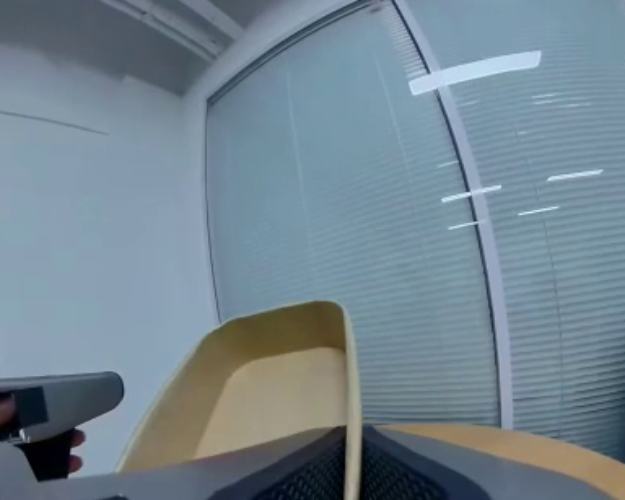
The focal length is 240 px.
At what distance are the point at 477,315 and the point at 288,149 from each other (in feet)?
2.530

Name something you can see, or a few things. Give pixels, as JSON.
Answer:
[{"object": "container", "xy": [249, 388]}, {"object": "thin wall", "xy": [354, 421]}]

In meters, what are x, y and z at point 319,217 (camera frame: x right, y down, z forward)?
(0.021, -0.098, 0.755)

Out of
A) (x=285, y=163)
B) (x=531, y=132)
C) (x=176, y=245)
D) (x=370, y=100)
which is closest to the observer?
(x=531, y=132)

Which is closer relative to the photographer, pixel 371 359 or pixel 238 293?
pixel 371 359

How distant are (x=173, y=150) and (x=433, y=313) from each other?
1.418 meters

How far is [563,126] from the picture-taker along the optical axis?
0.400 metres

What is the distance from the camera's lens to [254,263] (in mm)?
893

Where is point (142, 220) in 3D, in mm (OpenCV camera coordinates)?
(-754, -153, 1045)

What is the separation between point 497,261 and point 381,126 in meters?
0.482

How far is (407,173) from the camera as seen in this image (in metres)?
0.617

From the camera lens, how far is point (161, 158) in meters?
1.190

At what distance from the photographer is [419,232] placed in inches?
23.12

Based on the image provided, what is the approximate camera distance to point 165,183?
1.175 metres

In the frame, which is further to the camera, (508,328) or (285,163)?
(285,163)

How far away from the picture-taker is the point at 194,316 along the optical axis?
1034 millimetres

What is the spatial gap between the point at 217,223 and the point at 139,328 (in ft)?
1.717

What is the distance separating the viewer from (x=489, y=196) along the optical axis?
0.497 meters
